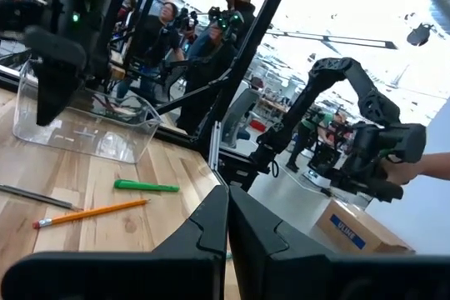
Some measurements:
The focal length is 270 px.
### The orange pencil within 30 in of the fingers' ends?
yes

